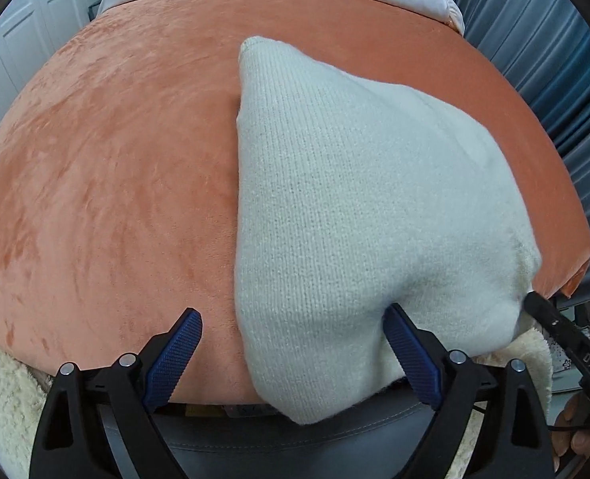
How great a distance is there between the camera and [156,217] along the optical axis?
161mm

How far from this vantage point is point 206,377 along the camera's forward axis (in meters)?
0.135

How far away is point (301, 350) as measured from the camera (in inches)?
4.14

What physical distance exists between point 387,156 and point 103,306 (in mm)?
213

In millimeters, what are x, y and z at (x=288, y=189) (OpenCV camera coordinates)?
(-3, -24, 117)

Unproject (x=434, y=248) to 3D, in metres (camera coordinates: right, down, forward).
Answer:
(0.075, 0.005, 0.116)

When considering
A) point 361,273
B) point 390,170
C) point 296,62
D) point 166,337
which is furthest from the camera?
point 296,62

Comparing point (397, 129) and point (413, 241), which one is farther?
point (397, 129)

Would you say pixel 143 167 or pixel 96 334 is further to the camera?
pixel 143 167

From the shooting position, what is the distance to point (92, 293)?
13.2cm

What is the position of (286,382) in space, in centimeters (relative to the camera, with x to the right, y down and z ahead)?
(-0.4, 7.1, 10.6)

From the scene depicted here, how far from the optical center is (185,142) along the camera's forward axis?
0.190m

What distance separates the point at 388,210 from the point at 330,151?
0.140 feet

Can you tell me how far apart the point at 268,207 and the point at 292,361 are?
7.5cm

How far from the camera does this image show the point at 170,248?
155mm

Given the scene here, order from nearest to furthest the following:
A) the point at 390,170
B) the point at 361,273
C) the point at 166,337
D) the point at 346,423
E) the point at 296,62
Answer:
1. the point at 166,337
2. the point at 361,273
3. the point at 390,170
4. the point at 296,62
5. the point at 346,423

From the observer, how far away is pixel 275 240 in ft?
0.370

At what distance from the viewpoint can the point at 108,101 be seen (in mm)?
199

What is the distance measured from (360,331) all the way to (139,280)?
0.473 feet

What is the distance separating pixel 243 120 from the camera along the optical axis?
5.54 inches

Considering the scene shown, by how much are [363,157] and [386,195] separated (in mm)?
24
